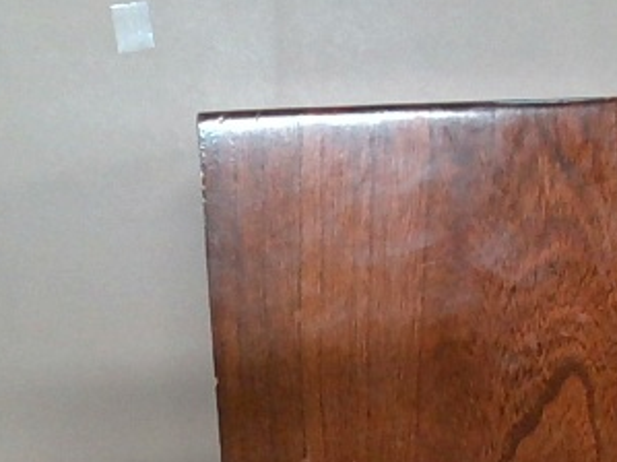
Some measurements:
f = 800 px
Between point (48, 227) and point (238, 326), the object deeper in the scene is point (48, 227).
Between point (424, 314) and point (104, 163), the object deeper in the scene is point (104, 163).
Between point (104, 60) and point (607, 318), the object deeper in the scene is point (104, 60).
